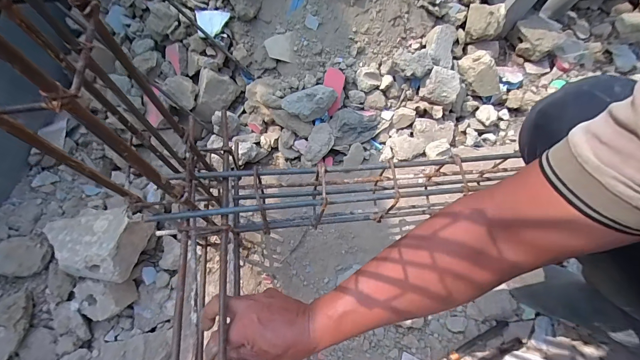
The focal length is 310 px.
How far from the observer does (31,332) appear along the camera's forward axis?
557mm

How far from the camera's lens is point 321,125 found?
0.759 metres

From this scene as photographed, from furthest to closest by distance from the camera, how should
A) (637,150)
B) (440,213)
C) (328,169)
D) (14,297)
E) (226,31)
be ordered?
1. (226,31)
2. (14,297)
3. (328,169)
4. (440,213)
5. (637,150)

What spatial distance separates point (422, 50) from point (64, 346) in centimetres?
97.4

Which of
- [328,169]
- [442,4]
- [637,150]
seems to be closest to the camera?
[637,150]

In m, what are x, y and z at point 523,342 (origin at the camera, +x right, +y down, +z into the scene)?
(0.373, 0.297, 0.591)

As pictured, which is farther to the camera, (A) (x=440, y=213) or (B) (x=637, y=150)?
(A) (x=440, y=213)

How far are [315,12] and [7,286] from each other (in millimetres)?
835

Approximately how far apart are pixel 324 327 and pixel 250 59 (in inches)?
24.62

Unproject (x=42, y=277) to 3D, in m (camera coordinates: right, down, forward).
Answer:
(-0.537, 0.188, 0.594)

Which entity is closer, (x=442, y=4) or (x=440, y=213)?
(x=440, y=213)

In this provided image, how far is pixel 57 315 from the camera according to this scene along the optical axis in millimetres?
578

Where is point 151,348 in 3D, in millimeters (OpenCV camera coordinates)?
(-324, 323, 598)

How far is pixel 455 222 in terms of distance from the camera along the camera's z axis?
1.051ft

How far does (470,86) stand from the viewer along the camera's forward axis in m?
0.828

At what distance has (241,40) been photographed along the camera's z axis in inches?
28.86

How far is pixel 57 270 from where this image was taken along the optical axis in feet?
1.981

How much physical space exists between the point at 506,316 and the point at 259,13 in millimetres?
828

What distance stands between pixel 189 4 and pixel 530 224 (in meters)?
0.786

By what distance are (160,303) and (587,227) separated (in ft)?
2.294

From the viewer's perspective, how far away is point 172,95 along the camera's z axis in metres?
0.742

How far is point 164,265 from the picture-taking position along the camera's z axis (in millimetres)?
661

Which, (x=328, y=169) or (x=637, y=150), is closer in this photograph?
(x=637, y=150)
